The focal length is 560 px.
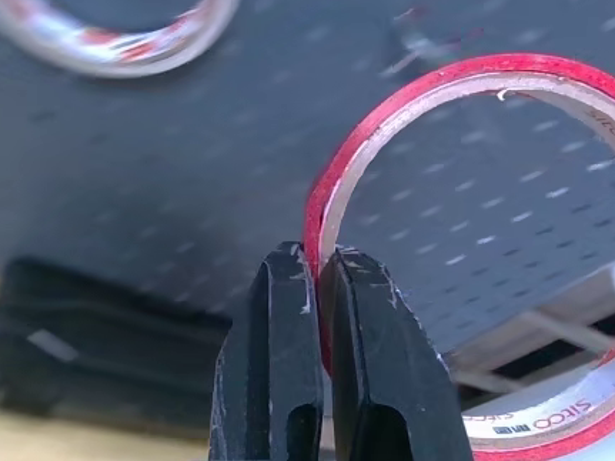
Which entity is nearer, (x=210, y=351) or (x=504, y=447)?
(x=504, y=447)

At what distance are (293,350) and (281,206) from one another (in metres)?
0.210

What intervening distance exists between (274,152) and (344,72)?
0.051 metres

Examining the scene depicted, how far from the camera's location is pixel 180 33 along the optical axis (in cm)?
20.1

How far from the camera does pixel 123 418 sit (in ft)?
1.023

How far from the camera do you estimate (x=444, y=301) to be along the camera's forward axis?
1.284 feet

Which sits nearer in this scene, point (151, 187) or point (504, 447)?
point (504, 447)

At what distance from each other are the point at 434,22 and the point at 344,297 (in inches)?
6.41

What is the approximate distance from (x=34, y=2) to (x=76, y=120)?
6.0cm

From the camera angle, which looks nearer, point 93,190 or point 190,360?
point 93,190

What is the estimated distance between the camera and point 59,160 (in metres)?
0.257

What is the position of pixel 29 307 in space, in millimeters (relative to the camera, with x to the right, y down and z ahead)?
(-154, 42, 303)

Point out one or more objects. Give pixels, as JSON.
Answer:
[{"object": "thin red tape ring", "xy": [505, 256]}]

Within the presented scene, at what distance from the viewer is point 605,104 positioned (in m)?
0.127

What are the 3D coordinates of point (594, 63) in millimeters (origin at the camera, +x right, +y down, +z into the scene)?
(125, -73, 255)

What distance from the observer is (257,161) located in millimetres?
272

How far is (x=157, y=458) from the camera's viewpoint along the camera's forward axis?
34.3 cm

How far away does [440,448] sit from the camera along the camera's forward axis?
0.245 ft
